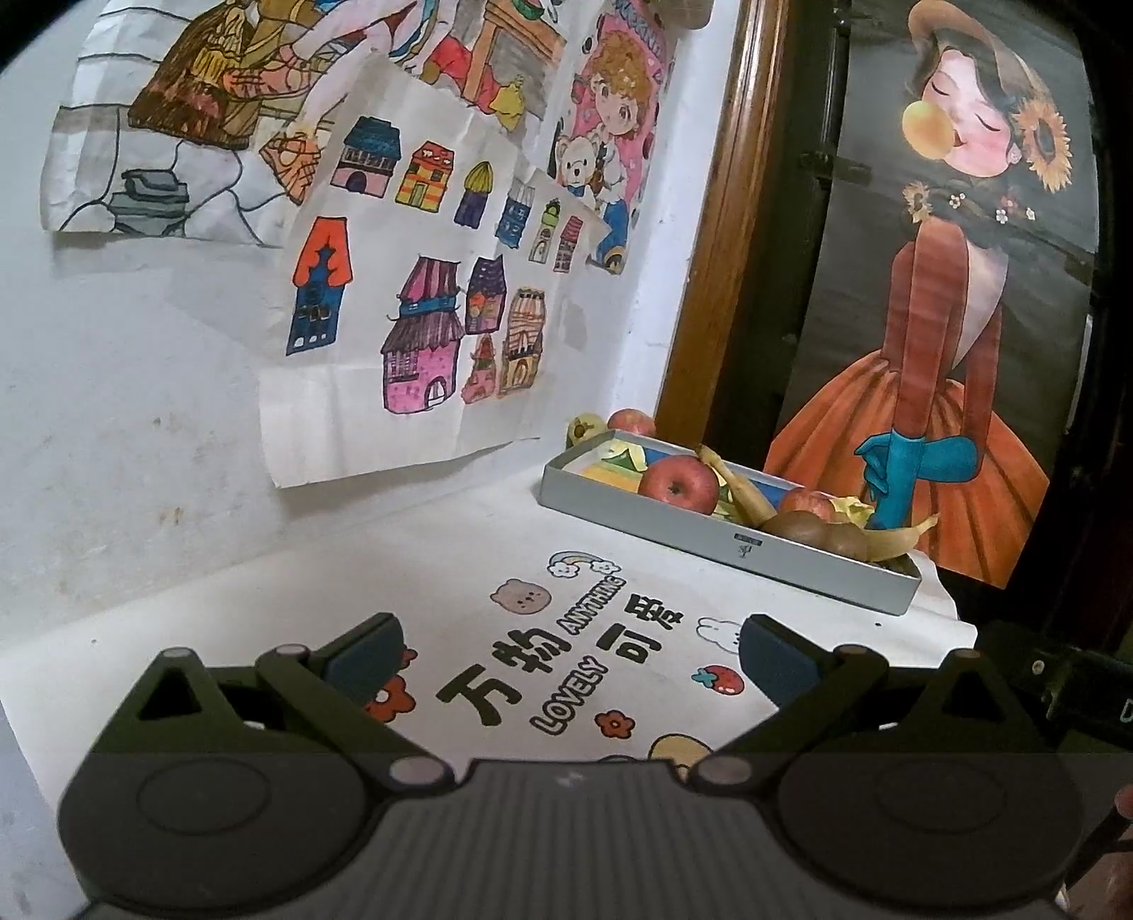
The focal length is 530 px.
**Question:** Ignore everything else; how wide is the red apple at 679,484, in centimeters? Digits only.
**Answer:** 6.3

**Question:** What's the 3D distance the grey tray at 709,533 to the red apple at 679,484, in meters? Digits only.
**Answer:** 0.049

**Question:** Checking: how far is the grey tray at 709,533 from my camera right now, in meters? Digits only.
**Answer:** 0.422

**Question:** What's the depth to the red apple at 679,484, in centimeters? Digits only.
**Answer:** 43.5

